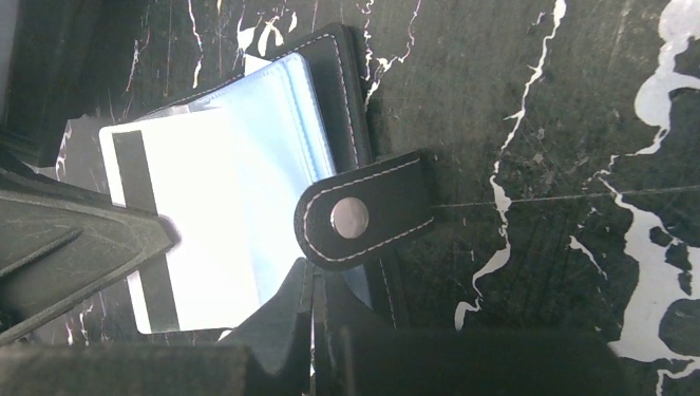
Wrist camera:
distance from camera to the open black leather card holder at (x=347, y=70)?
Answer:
5.4 in
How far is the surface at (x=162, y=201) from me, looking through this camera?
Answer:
7.3 in
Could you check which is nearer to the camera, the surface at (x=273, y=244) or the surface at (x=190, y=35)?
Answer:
the surface at (x=273, y=244)
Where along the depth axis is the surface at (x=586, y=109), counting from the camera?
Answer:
4.1 in
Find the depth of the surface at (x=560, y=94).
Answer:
4.2 in
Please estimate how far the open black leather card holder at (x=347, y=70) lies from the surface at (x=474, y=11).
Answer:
1.6 in
